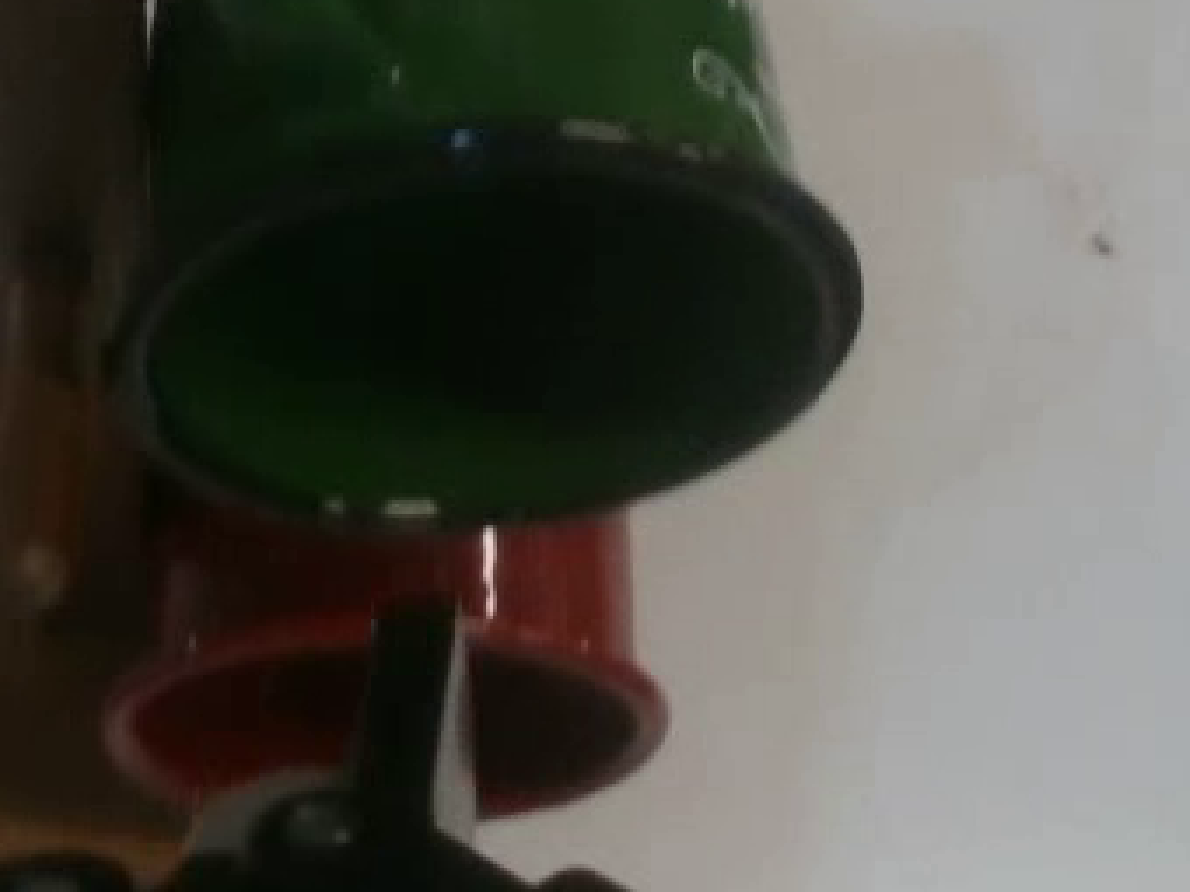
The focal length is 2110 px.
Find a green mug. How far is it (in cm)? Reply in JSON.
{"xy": [495, 257], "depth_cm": 28.8}
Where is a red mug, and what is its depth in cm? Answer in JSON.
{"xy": [246, 694], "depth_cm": 37.4}
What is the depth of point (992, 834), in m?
0.448
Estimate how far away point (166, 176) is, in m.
0.227
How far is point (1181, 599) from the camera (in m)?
0.478
